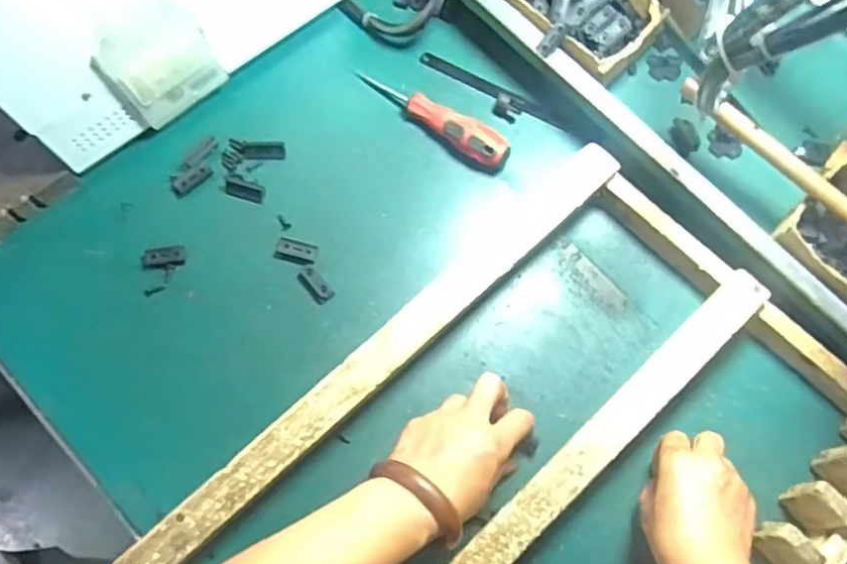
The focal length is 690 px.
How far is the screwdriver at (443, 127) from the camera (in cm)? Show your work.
Edge pixels: (357, 72), (494, 174)
Actual size across the view ≈ 15.7 cm
Apparent size = √((494 - 357)² + (174 - 72)²) = 171 px
Distance = focal length × actual size / apparent size = 690 × 15.7 / 171 = 63.4 cm
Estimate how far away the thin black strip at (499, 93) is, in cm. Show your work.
Edge pixels: (418, 60), (567, 129)
Actual size across the view ≈ 15.4 cm
Apparent size = √((567 - 418)² + (129 - 60)²) = 164 px
Distance = focal length × actual size / apparent size = 690 × 15.4 / 164 = 64.8 cm
